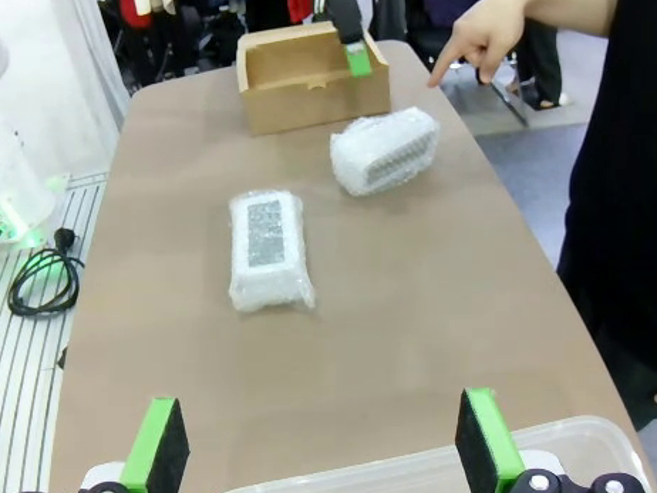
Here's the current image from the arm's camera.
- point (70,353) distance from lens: 22.3 inches.
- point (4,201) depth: 34.3 inches.
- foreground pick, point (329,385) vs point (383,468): Point (383,468).
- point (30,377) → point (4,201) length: 14.9 inches.
